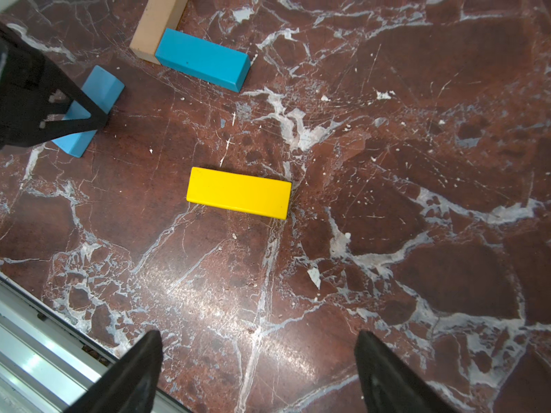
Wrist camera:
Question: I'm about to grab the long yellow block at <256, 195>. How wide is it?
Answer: Best guess: 0.030 metres.

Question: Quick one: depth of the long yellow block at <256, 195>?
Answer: 0.200 metres or so.

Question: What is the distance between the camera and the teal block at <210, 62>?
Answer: About 0.219 metres.

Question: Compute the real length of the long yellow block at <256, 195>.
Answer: It's about 0.090 metres long.

